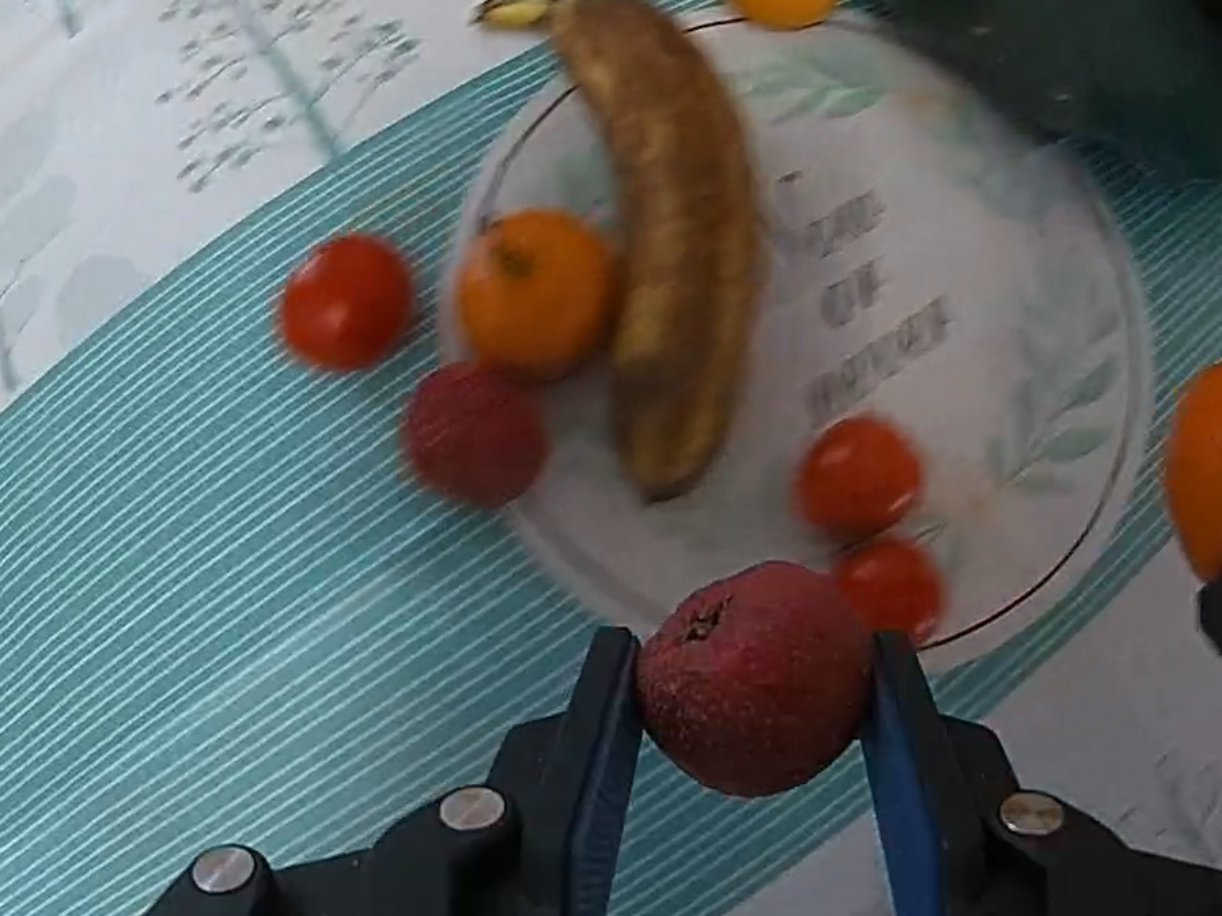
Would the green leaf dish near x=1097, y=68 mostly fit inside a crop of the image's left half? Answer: no
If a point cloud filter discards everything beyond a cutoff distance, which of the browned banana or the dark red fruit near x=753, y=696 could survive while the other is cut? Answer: the dark red fruit
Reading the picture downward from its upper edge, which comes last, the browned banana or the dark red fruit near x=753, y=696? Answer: the dark red fruit
